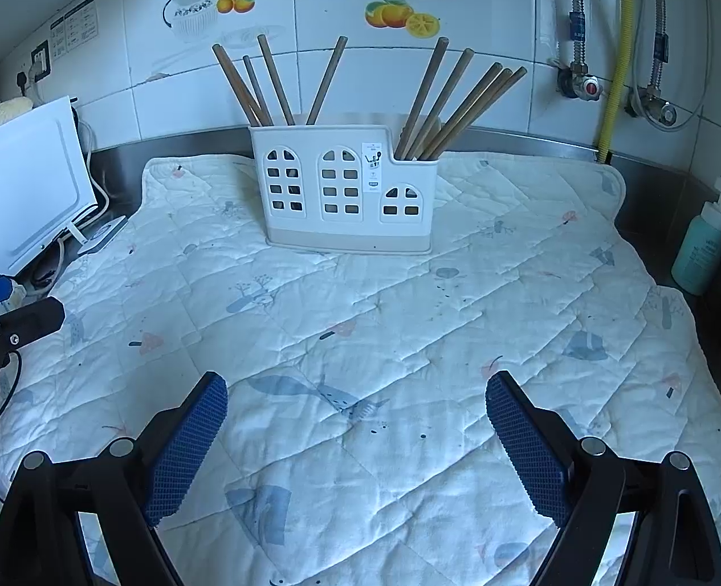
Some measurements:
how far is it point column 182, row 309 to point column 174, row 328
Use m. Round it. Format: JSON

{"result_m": 0.03}

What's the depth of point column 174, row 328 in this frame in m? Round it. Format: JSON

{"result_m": 0.30}

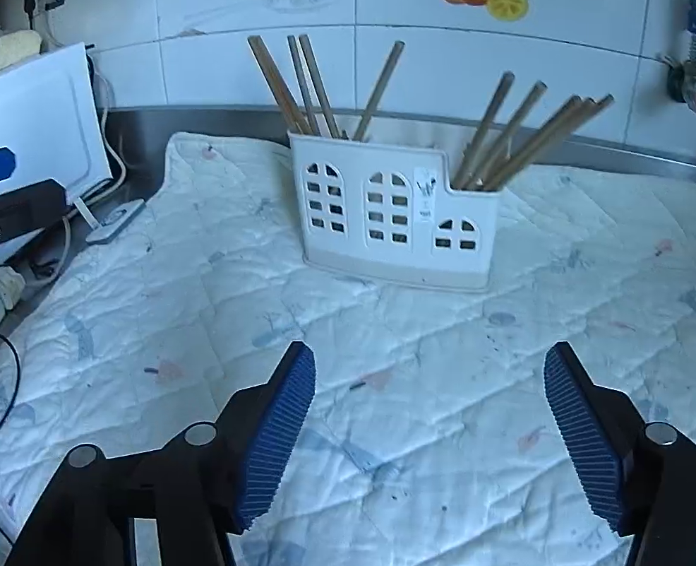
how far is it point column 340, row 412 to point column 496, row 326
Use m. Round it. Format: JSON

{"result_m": 0.16}

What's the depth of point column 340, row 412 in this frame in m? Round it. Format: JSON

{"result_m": 0.31}

